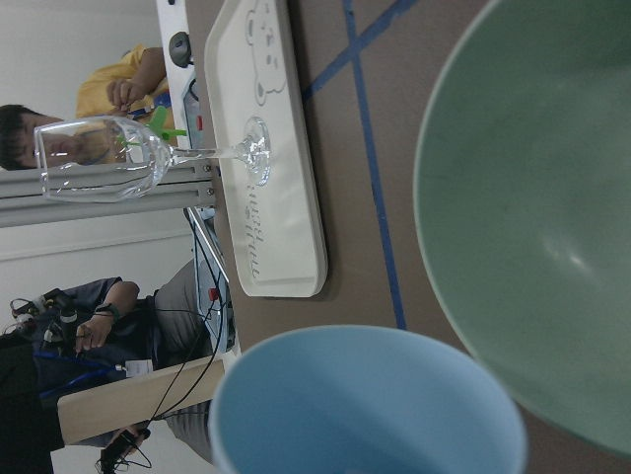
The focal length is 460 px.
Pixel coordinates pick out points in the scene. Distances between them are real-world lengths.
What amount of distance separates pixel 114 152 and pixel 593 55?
14.19 inches

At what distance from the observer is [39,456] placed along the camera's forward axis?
1.04m

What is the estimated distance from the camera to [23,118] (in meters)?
1.42

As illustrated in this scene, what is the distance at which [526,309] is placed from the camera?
16.9 cm

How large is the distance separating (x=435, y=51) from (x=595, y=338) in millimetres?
156

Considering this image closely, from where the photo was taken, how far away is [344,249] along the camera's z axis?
13.65 inches

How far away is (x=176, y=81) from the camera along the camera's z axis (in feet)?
4.00

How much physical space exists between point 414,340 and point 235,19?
425 mm

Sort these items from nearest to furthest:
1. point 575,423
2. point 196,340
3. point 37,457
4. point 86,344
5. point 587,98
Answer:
point 575,423
point 587,98
point 37,457
point 86,344
point 196,340

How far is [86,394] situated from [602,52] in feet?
4.07

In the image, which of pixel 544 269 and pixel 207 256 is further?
pixel 207 256

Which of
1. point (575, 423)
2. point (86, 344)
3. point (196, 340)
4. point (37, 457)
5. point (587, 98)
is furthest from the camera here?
point (196, 340)

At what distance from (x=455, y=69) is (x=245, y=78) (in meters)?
0.36

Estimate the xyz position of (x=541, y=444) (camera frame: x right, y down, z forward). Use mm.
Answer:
(104, 95, 211)

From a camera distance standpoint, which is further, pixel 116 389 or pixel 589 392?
pixel 116 389

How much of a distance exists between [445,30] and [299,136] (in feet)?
0.52

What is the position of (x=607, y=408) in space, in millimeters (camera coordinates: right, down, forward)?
(87, 50, 136)

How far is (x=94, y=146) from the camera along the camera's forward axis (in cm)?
39.1

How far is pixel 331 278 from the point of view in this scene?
14.69 inches

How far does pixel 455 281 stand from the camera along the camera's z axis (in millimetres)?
174

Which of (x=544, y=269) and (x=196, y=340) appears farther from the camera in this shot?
(x=196, y=340)

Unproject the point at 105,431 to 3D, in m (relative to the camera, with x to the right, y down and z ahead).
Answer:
(-0.509, 0.463, 1.108)

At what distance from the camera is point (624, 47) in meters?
0.14
